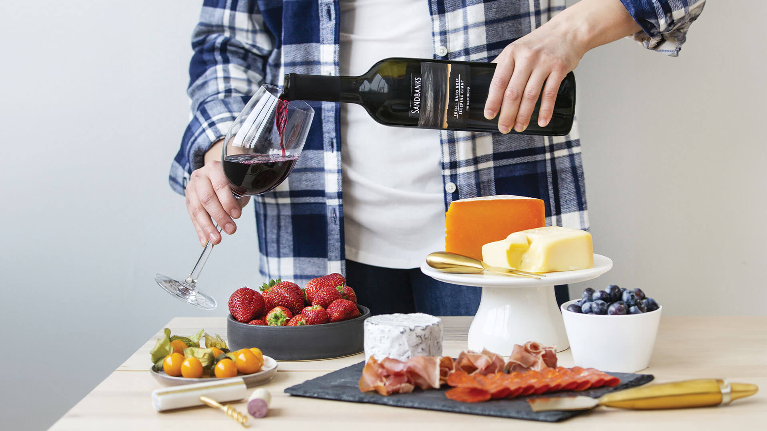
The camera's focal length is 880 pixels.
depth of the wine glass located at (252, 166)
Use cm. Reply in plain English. The z-distance from the camera to the wine glass located at (252, 166) is 92.1 centimeters.
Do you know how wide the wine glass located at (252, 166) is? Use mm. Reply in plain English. For the wine glass located at (252, 166), the width is 70 millimeters.
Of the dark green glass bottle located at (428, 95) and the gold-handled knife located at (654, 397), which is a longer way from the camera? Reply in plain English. Measured from the camera, the farther of the dark green glass bottle located at (428, 95) and the gold-handled knife located at (654, 397) is the dark green glass bottle.
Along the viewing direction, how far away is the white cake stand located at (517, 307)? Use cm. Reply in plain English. The white cake stand located at (517, 307) lies at roughly 88.2 centimeters from the camera.
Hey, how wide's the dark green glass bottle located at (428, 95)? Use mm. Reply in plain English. The estimated width of the dark green glass bottle located at (428, 95) is 71 millimeters.
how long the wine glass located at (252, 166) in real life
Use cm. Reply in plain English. At its longest, the wine glass located at (252, 166) measures roughly 23.4 centimeters.
